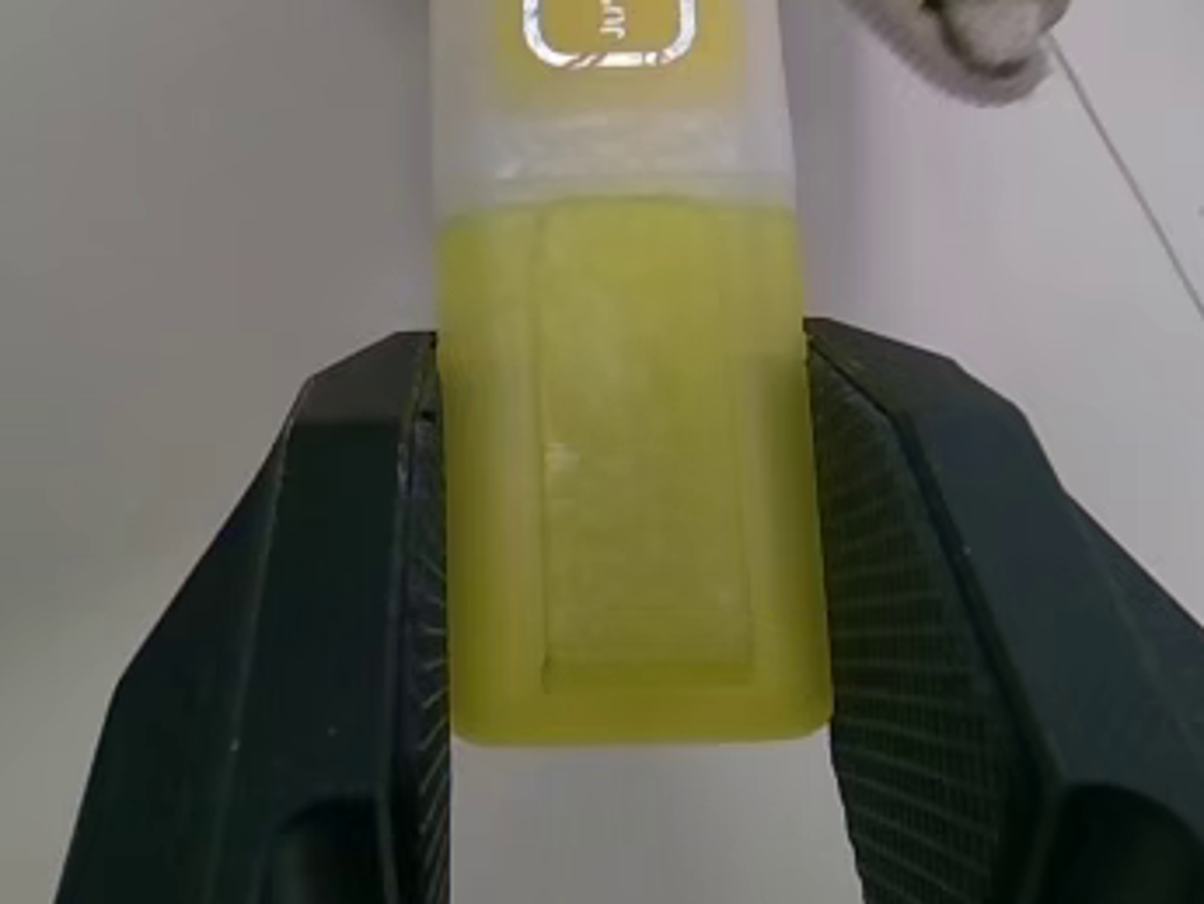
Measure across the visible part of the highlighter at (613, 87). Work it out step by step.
True span ≈ 2.4 cm
Edge pixels: (434, 94), (779, 82)
Span in pixels = √((779 − 434)² + (94 − 82)²) = 345 px
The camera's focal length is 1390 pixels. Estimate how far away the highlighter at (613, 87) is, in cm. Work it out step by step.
Distance from the camera = focal length × true span / span in pixels = 1390 × 2.4 / 345 = 9.7 cm
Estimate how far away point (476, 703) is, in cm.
8.6
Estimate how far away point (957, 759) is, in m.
0.064
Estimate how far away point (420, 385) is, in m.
0.087
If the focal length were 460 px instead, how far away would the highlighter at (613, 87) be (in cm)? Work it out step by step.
Distance from the camera = focal length × true span / span in pixels = 460 × 2.4 / 345 = 3.2 cm
